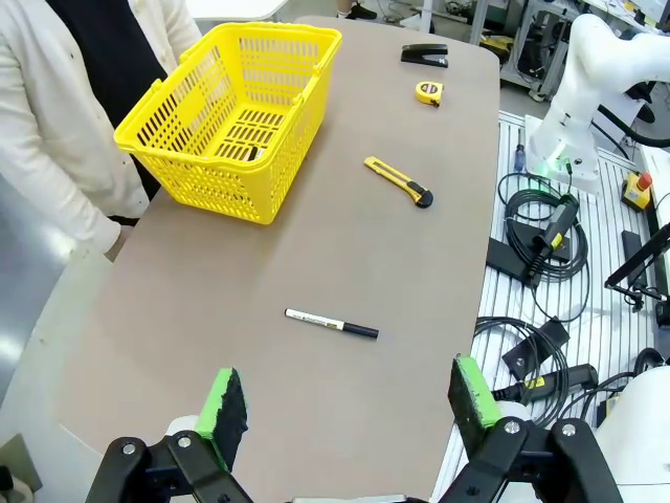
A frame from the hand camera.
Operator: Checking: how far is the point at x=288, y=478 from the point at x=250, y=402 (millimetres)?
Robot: 116 millimeters
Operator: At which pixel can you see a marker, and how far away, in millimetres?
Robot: x=330, y=324, 530 millimeters
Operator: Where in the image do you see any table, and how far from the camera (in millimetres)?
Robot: x=210, y=315, 543 millimeters
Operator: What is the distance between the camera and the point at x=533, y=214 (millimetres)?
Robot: The camera is 796 millimeters from the point at x=533, y=214.
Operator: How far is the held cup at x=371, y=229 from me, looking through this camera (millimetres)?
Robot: I can't spot any held cup.
